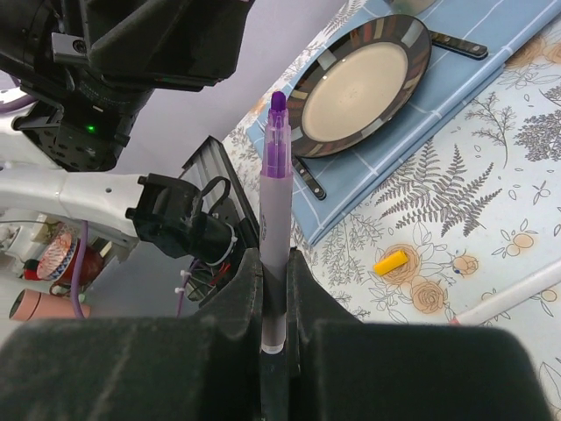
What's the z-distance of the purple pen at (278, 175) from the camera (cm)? 10.9 centimeters
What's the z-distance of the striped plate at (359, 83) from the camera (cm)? 45.6 centimeters
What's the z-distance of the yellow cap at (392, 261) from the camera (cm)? 31.2 centimeters
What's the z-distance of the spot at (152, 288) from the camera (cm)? 61.8 centimeters
